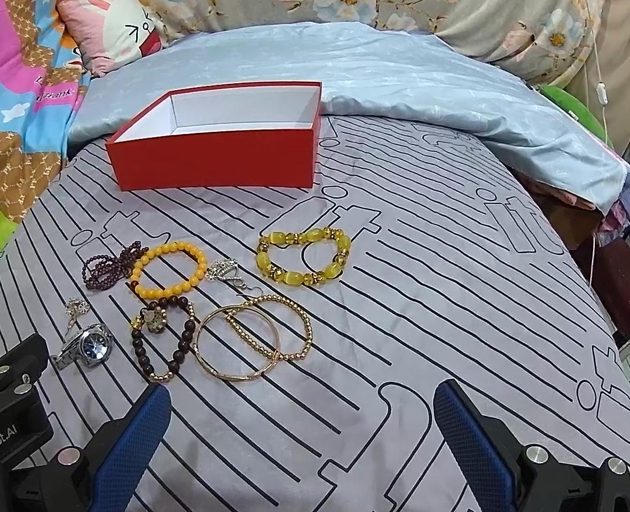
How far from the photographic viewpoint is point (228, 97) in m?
0.438

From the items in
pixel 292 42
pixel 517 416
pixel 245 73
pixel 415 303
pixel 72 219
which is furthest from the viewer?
pixel 292 42

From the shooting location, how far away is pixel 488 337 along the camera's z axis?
0.703 feet

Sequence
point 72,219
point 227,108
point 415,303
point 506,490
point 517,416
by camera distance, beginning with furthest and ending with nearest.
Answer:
point 227,108, point 72,219, point 415,303, point 517,416, point 506,490

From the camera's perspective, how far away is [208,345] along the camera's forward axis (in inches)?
8.20

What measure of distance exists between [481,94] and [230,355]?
708 millimetres

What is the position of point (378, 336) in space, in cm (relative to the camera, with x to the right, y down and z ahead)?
(4.3, 5.4, 21.6)

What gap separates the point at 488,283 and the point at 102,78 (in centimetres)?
103.4

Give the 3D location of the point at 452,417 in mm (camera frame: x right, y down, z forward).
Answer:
(45, 51, 91)

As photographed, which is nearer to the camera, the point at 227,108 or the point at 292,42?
the point at 227,108

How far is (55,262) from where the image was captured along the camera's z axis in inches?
10.15

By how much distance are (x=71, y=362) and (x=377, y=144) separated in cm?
41.0

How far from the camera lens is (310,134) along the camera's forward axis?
0.294 meters

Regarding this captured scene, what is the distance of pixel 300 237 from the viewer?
0.905 feet

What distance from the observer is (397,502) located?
13.7 centimetres

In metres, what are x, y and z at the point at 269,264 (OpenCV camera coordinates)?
(-0.035, 0.006, 0.256)

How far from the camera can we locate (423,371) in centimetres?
19.7

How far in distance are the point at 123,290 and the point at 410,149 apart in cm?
37.2

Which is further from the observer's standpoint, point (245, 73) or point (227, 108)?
point (245, 73)

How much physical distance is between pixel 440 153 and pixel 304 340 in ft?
1.073

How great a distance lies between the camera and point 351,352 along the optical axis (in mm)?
207

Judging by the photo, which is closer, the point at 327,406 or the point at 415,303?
the point at 327,406

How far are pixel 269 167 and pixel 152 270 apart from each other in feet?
0.492
